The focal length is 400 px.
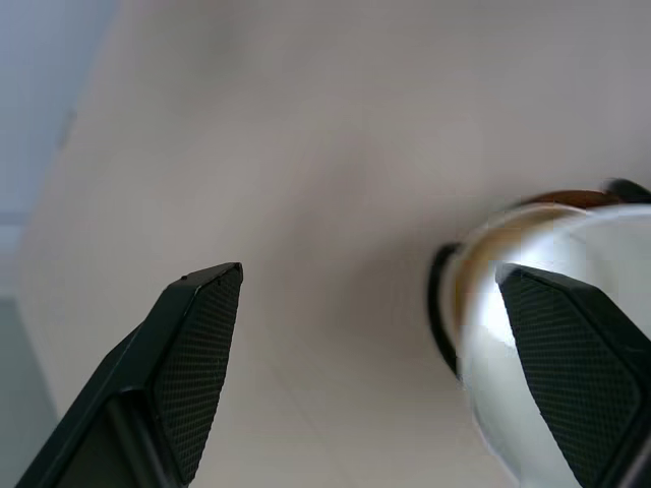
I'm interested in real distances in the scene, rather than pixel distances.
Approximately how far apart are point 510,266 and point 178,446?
0.268ft

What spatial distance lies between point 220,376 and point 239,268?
0.027 meters

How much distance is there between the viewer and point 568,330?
74 mm

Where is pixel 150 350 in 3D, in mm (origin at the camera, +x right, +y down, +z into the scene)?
(-27, 16, 61)

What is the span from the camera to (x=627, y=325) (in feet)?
0.218

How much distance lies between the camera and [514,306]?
0.312 ft

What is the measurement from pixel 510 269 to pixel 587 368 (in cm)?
3.2

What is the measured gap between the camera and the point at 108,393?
55 mm

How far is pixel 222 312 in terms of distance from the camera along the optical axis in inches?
3.41

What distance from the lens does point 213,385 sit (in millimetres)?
80

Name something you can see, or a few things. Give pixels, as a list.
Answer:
- top cup (488, 315)

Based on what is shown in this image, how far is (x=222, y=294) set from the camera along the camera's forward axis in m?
0.086

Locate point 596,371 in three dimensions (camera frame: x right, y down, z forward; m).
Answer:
(0.046, 0.021, 0.067)

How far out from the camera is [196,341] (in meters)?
0.071
